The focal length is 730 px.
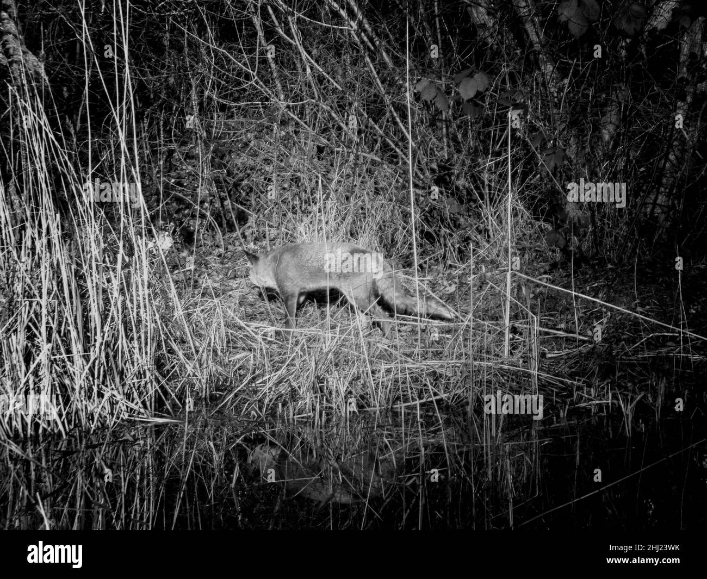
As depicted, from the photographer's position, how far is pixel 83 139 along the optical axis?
6.85 m

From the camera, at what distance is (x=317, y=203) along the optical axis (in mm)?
5273

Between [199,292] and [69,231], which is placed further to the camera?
[199,292]

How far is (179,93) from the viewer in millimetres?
6871

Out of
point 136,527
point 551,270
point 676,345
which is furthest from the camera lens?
point 551,270

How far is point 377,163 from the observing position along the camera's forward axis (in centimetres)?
645

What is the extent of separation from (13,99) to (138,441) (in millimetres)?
2302

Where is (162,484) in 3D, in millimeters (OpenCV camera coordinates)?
(-828, 848, 3152)

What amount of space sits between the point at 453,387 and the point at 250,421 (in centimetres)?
116

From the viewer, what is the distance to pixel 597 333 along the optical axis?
4.64m

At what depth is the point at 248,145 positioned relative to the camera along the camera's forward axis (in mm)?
6855

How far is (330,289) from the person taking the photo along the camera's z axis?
5.44 meters

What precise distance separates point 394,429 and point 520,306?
1221mm

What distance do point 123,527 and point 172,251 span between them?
384cm

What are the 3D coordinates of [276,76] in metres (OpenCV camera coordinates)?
(-0.68, -1.89, 6.45)

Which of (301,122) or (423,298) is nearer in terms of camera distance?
(423,298)

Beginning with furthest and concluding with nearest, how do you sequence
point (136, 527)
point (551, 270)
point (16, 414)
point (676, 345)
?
point (551, 270)
point (676, 345)
point (16, 414)
point (136, 527)

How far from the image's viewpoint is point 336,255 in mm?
5086

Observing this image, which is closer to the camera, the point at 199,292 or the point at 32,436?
the point at 32,436

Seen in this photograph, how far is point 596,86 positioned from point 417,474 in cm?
417

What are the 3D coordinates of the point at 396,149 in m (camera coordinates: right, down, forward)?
(0.37, -1.22, 6.32)

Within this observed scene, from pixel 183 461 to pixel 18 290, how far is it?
1.20m

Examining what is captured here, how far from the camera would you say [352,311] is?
5191mm
